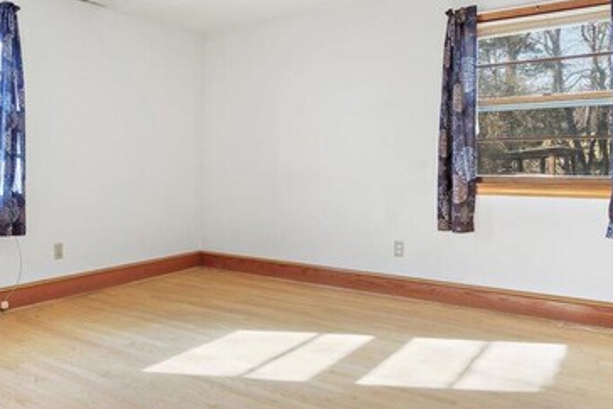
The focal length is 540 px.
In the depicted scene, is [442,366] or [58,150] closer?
[442,366]

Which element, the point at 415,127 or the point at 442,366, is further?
the point at 415,127

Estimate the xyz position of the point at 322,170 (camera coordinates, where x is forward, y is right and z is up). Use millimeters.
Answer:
(4876, 132, 314)

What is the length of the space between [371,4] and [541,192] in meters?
2.04

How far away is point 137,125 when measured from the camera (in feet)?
16.0

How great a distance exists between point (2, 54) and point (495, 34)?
3.61m

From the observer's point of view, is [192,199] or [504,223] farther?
[192,199]

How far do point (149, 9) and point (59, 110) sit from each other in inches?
47.4

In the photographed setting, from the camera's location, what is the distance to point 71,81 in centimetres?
424

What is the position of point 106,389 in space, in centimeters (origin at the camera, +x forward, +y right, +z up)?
(256, -96, -88)

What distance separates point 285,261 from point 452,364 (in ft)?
7.64

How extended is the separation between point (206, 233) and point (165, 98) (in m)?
1.47

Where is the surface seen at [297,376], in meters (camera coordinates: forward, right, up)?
(2.80, -0.06, -0.87)

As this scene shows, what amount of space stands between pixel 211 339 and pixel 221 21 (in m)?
3.11

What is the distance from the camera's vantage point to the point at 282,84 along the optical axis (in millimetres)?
5064

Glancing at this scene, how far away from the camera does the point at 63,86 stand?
4.17 m

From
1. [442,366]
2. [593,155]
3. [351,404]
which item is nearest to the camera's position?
[351,404]

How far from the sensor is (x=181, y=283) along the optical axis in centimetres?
483

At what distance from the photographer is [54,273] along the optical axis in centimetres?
420

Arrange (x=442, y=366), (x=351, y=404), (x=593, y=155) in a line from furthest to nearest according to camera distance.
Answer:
1. (x=593, y=155)
2. (x=442, y=366)
3. (x=351, y=404)

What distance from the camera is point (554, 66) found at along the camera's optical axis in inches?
153

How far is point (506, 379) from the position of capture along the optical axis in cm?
281

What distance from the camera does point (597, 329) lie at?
3.68 metres
